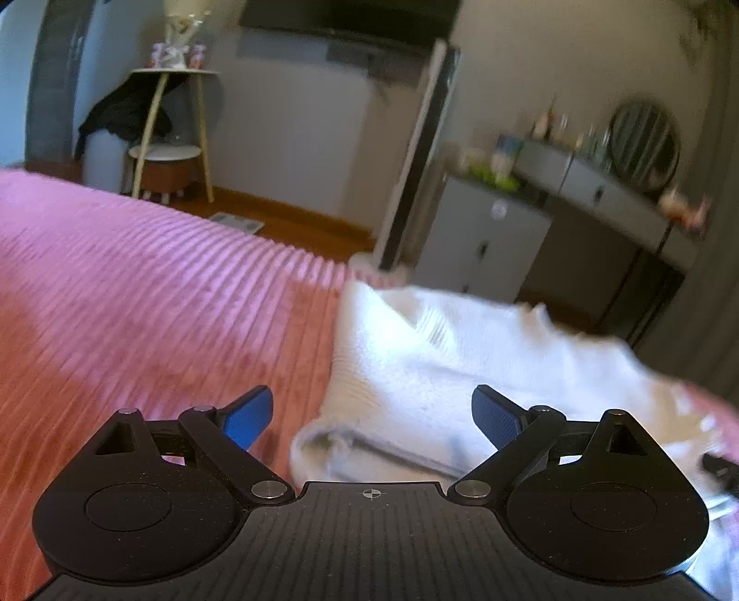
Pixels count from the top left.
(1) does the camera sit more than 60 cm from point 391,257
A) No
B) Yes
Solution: B)
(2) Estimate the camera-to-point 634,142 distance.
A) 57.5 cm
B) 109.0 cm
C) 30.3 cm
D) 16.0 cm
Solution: B)
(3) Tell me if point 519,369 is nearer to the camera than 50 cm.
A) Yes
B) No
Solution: A)
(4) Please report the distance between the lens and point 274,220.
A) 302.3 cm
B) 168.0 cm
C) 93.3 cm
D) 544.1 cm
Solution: B)
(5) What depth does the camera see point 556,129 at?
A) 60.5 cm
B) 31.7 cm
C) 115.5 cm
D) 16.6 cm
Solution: C)
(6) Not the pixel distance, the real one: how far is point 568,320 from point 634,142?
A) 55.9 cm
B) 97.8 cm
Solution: B)
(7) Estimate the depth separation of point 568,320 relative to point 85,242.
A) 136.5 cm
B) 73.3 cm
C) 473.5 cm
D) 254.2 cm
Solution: A)
